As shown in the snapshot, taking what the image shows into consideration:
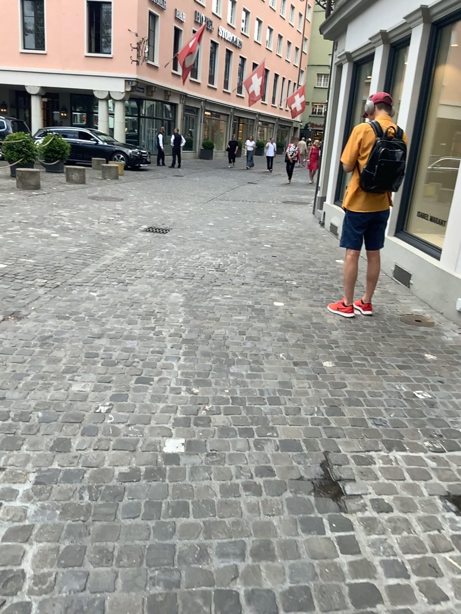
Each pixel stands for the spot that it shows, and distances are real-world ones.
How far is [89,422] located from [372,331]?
2.29 metres

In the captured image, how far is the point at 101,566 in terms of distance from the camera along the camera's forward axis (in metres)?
1.63

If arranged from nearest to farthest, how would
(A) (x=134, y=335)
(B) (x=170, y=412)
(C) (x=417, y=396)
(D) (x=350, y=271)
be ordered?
(B) (x=170, y=412) → (C) (x=417, y=396) → (A) (x=134, y=335) → (D) (x=350, y=271)

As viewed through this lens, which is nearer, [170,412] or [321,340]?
[170,412]

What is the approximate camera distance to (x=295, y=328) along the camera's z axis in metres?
3.83

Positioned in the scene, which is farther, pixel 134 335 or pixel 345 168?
pixel 345 168

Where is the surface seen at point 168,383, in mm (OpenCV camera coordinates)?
(-344, 467, 2859)

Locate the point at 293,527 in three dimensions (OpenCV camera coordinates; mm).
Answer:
(227, 817, 1836)

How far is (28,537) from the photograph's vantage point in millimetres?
1733

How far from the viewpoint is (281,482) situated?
2.08m

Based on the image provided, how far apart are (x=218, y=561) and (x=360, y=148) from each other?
3.05 metres

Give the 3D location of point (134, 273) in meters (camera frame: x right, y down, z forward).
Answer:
(-0.93, -0.26, 5.00)

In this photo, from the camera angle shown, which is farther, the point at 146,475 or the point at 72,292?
the point at 72,292

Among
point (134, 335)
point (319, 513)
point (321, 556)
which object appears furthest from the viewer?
point (134, 335)

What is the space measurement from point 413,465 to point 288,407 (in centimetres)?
68

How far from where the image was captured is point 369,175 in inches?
149

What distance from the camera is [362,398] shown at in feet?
9.23

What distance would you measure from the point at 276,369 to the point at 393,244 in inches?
92.3

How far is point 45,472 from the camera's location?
2.07m

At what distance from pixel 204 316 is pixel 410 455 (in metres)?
2.04

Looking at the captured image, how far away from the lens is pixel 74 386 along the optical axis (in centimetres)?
278

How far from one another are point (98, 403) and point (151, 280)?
7.60 feet

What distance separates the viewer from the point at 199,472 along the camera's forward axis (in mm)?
2117
